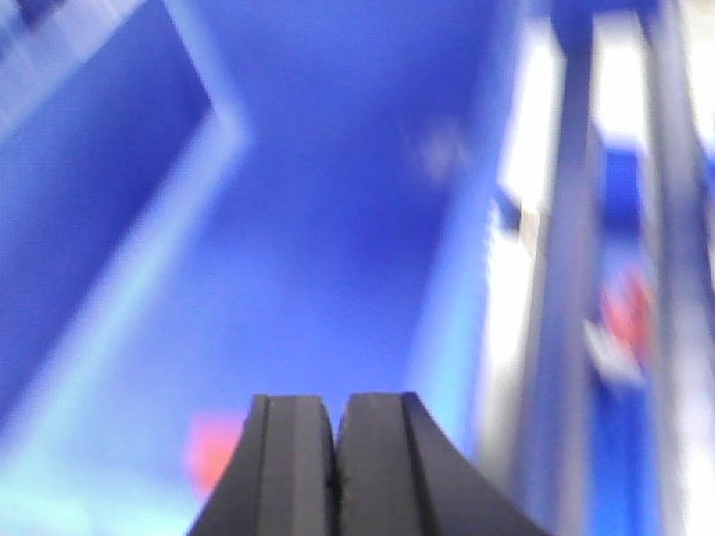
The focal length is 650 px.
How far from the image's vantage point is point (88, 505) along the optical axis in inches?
10.39

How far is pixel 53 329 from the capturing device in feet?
1.66

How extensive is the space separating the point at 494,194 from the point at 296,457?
0.957 feet

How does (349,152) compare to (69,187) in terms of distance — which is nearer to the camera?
(69,187)

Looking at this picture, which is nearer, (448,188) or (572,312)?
(572,312)

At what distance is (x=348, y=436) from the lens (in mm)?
105

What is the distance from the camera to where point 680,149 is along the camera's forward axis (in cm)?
62.1

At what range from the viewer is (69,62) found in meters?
0.49

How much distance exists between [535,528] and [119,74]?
0.56 metres

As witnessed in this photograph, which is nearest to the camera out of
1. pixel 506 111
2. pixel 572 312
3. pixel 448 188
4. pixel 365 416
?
pixel 365 416

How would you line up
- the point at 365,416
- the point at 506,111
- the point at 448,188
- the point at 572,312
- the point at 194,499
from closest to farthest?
the point at 365,416 < the point at 194,499 < the point at 506,111 < the point at 572,312 < the point at 448,188

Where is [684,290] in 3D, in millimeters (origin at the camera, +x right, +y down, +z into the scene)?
(252, 17, 520)

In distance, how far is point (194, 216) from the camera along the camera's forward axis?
617 millimetres

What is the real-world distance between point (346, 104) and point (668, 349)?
0.35m

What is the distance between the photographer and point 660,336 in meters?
0.50

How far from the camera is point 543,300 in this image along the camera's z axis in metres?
0.51

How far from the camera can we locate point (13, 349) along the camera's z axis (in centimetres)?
47.5

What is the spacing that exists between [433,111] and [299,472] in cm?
55.8

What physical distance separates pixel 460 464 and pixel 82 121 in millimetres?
503

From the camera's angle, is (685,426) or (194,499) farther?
(685,426)

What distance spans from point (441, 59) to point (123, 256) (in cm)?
33.3

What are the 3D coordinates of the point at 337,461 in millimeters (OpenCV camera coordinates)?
(-3, 29, 99)

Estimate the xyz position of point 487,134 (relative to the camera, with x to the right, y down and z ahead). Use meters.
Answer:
(0.079, -0.081, 0.401)
